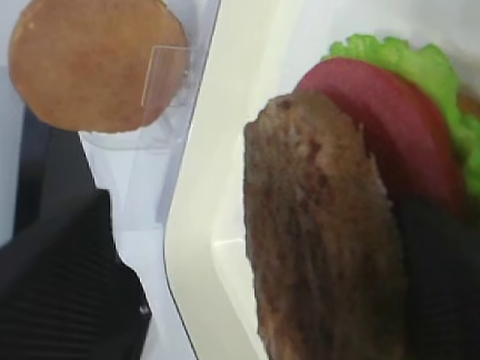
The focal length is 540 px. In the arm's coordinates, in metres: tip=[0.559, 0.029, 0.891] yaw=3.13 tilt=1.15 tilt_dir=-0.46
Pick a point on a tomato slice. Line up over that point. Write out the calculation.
Tomato slice: pixel (391, 130)
Spot straight below the gripper: (309, 214)
Gap right in the image ≈ 0.003 m
Gap up in the image ≈ 0.020 m
Image right, in the arm's axes = (cos(yaw), sin(yaw)) = (cos(3.13), sin(3.13)) = (-1.000, 0.012)
Image up, in the arm's axes = (-sin(yaw), cos(yaw)) = (-0.012, -1.000)
Move = gap right × image right + gap up × image up = 0.003 × (-1.000, 0.012) + 0.020 × (-0.012, -1.000) = (-0.003, -0.020) m
New position = tip + move = (0.559, 0.029) + (-0.003, -0.020) = (0.556, 0.009) m
Length of the move = √((-0.003)² + (-0.020)²) = 0.02022 m
Lined up to begin with (within 0.02 m)? 0.02022 ≥ 0.02, so no
